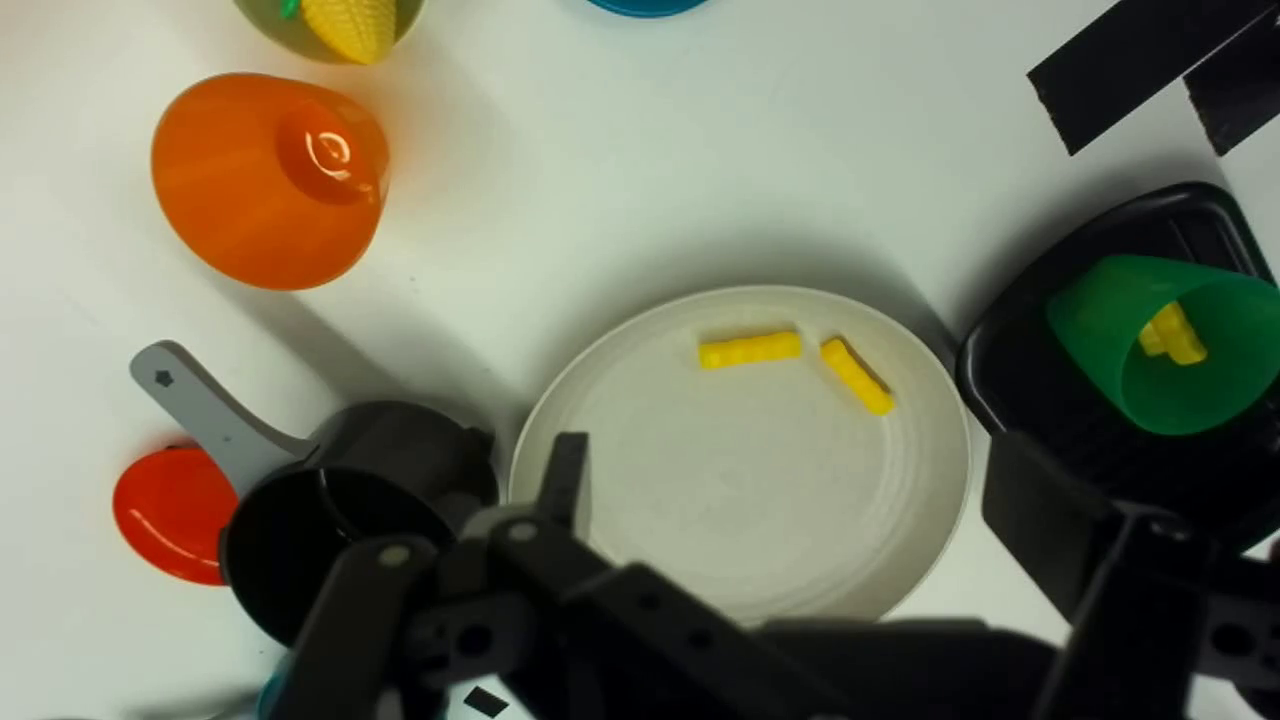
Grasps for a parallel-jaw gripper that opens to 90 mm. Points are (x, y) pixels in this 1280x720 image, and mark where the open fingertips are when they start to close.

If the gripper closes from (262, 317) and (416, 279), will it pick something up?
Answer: No

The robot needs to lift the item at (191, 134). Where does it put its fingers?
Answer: [[219, 69], [356, 270]]

